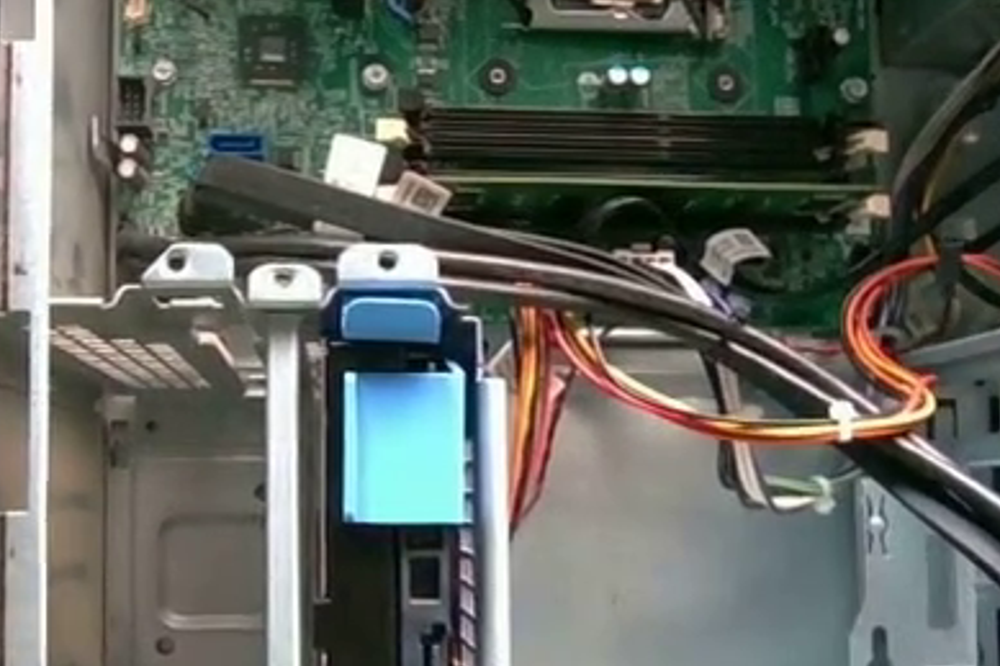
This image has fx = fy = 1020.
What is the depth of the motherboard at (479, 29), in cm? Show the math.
Actual size ≈ 24.4 cm
Opposite edges: (119, 29), (870, 29)
Size in pixels = 870 - 119 = 751 px
Distance from the camera = focal length * actual size / size in pixels = 1020 * 24.4 / 751 = 33.1 cm
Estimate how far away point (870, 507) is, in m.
0.280
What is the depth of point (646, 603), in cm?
33.6
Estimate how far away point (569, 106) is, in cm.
32.2
